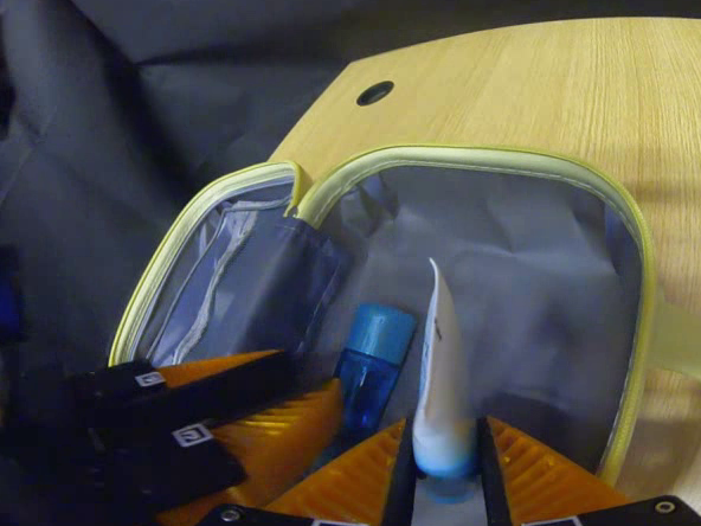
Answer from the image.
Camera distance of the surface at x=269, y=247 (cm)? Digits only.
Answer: 23.8
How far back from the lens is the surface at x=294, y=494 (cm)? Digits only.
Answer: 8.6
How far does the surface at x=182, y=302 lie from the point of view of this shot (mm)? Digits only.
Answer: 377
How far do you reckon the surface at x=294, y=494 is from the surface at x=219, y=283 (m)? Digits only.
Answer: 0.284
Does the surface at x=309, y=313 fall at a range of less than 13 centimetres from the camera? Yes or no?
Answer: No
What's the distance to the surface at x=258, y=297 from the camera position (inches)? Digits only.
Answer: 8.7
